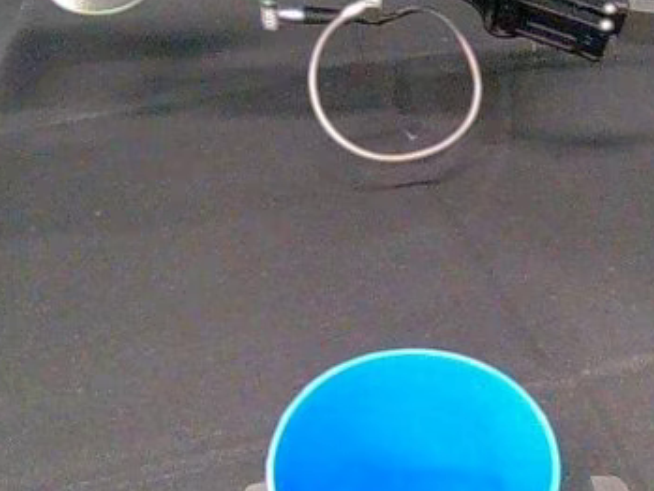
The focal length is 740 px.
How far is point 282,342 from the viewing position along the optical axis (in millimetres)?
302

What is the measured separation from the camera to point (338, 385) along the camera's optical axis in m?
0.182

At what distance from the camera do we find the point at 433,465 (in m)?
0.194

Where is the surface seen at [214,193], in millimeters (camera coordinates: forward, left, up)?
(387, 57, 26)

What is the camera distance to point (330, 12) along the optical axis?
397 mm

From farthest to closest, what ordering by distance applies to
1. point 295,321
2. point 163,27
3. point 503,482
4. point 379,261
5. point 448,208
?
1. point 163,27
2. point 448,208
3. point 379,261
4. point 295,321
5. point 503,482

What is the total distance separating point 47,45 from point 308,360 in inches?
14.27

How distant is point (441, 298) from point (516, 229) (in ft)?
0.197

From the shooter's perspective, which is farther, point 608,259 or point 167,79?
point 167,79

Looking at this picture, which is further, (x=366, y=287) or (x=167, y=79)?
(x=167, y=79)

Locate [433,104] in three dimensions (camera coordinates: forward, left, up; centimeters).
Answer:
(44.1, -6.3, 8.3)

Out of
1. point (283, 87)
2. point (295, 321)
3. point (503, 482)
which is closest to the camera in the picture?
point (503, 482)

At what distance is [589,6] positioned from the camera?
0.310 m

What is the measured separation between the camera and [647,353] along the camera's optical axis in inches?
10.95

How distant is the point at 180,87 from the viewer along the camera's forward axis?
0.482 metres

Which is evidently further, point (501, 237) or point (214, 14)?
point (214, 14)

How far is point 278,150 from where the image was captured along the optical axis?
16.32 inches

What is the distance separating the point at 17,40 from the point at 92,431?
0.377 m

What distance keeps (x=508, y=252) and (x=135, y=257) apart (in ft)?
0.565

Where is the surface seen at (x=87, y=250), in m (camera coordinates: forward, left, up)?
(0.360, 0.113, -0.003)

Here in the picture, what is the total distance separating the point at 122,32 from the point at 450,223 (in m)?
0.317

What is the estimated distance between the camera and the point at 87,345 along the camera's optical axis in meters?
0.310

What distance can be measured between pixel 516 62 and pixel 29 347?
334 millimetres
